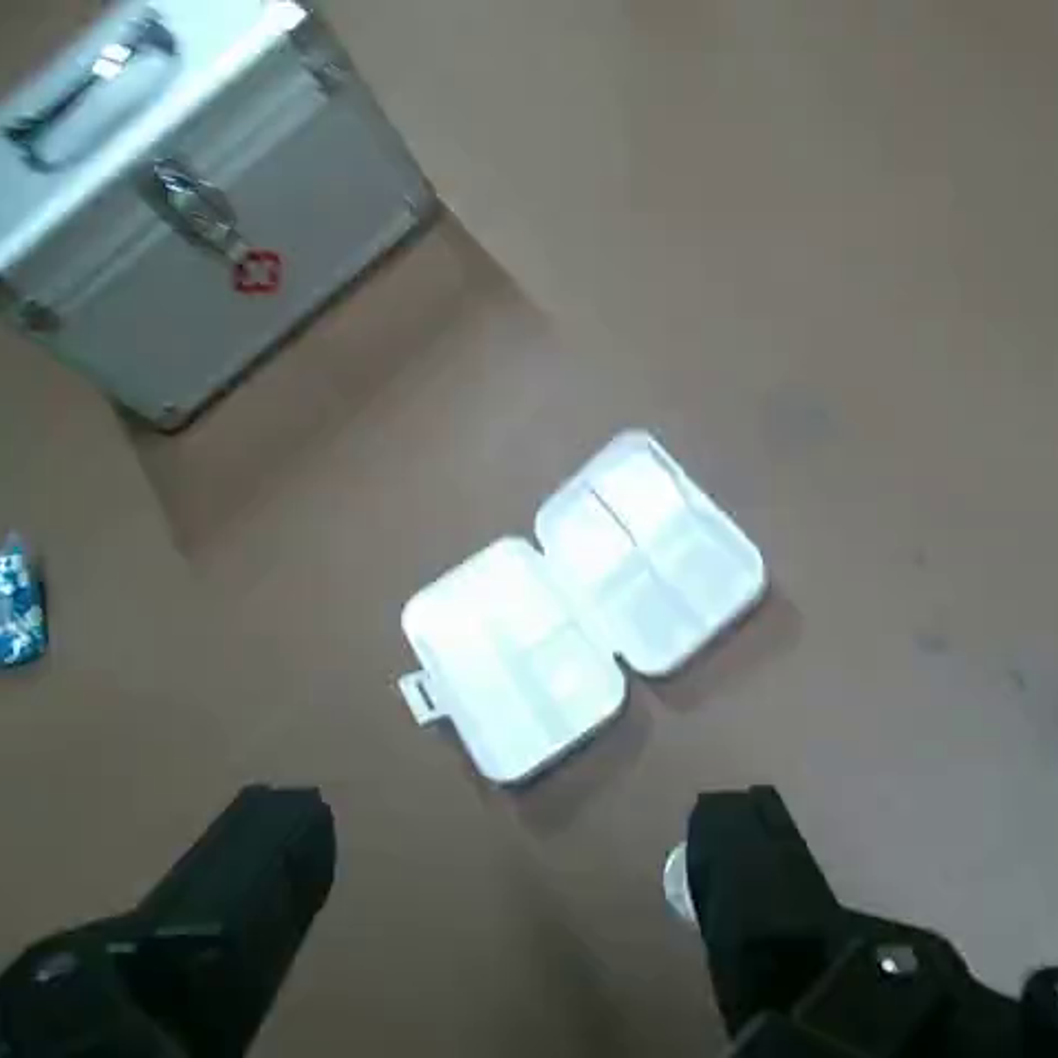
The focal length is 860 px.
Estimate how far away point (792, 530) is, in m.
0.39
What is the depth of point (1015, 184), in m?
0.43
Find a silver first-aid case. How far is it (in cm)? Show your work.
Position in the image: (170, 197)
Edges: (18, 325), (342, 51)
Size in pixels = √((342 - 18)² + (325 - 51)²) = 424 px
Physical size ≈ 23.9 cm
Depth = focal length × physical size / size in pixels = 860 × 23.9 / 424 = 48.5 cm
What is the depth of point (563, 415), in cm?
46.9
